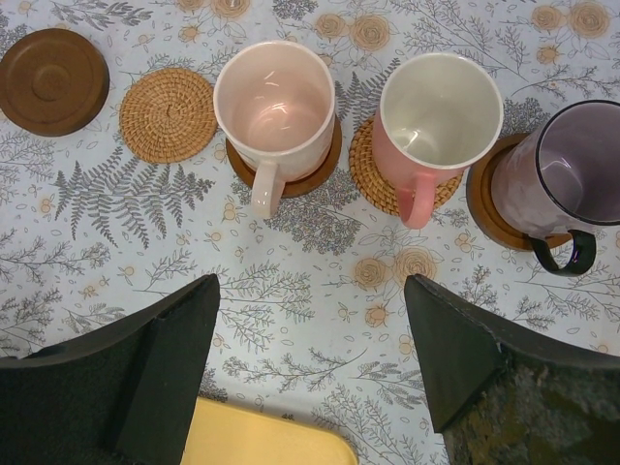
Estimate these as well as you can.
If I'm looking through this camera, how far away is pixel (178, 364)?

0.107 m

Determine whether pixel (8, 248) or pixel (490, 116) is closer to the camera.

pixel (490, 116)

Which of pixel (419, 292) and pixel (451, 176) is the camera farther from?

pixel (451, 176)

Based on this photo, what's the distance between pixel (178, 364) and pixel (451, 176)?

0.226 m

How far is pixel (158, 172) from me, looking through this camera?

0.365 m

In three-dimensional space, how far apart are pixel (419, 292) and pixel (8, 248)?

0.402 m

